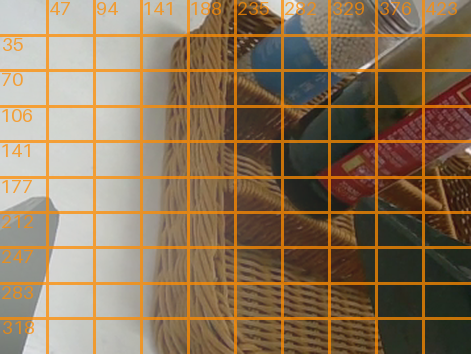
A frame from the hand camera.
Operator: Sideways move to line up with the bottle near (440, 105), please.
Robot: 12.0 centimetres to the right
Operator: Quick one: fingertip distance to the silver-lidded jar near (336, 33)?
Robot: about 22.7 centimetres
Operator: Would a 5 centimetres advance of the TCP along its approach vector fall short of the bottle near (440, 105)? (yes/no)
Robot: yes
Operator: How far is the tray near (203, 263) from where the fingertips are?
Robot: about 10.9 centimetres
